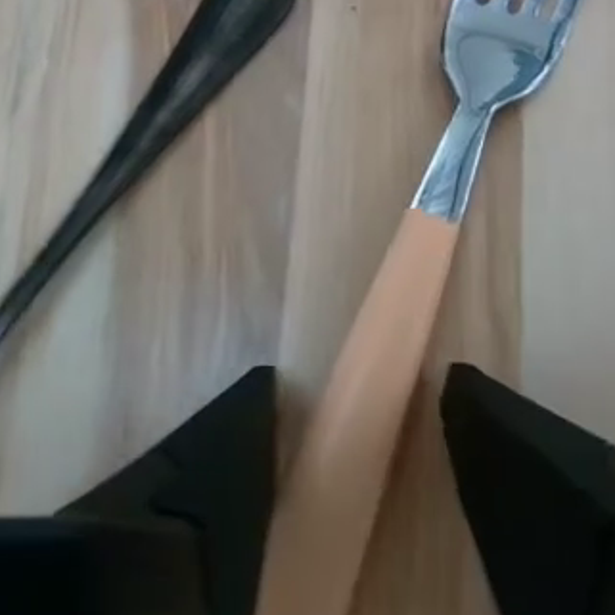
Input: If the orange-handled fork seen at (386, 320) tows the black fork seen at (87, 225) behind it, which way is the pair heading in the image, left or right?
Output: Right
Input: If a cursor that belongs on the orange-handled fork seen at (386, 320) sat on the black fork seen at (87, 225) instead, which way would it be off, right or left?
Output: Left
